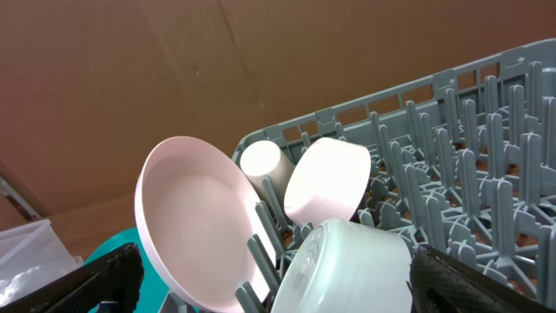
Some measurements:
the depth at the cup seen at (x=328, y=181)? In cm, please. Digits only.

27.7

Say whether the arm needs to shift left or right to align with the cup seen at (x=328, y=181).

right

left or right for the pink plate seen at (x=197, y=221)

left

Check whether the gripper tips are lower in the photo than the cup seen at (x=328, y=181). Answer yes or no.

Yes

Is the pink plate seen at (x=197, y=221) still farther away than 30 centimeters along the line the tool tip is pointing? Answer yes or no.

No

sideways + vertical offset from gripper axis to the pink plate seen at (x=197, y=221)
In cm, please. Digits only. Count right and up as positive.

[-8.3, -11.6]

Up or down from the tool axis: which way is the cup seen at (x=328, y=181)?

down

